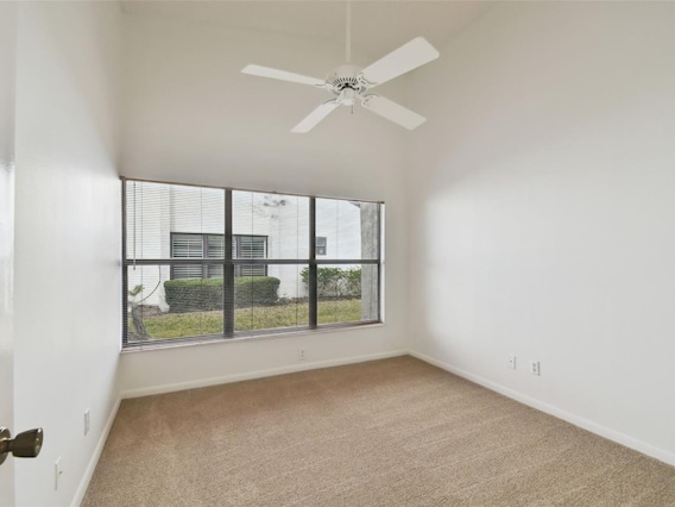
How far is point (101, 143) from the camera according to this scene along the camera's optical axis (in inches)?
92.3

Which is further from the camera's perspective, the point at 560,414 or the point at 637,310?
the point at 560,414

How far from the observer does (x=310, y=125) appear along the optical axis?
2.65 metres

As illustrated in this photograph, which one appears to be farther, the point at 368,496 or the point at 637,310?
the point at 637,310

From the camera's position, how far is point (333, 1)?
10.5ft

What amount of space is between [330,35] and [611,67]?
2.66 metres

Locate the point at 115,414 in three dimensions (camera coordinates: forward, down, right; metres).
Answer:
(2.77, 1.29, -1.77)

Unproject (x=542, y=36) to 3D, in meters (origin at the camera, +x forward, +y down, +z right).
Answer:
(2.85, -1.81, 1.71)

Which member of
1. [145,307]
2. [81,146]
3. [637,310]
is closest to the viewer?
[81,146]

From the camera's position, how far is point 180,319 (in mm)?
3377

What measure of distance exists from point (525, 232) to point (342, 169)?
2.05 meters

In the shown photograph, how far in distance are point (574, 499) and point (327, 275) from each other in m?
2.82

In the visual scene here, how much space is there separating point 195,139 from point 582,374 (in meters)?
3.90

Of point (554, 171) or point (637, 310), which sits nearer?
point (637, 310)

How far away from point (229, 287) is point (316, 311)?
1011 millimetres

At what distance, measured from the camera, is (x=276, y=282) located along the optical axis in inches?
148

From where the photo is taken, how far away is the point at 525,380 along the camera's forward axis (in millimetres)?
2981

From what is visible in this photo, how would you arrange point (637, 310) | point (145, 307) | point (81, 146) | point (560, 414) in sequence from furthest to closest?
1. point (145, 307)
2. point (560, 414)
3. point (637, 310)
4. point (81, 146)

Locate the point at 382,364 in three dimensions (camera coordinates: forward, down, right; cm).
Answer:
(402, 130, 52)

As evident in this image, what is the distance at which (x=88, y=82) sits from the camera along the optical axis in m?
2.01

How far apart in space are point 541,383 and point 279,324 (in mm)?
2543

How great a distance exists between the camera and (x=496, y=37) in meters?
3.27

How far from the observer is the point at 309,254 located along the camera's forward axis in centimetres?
391
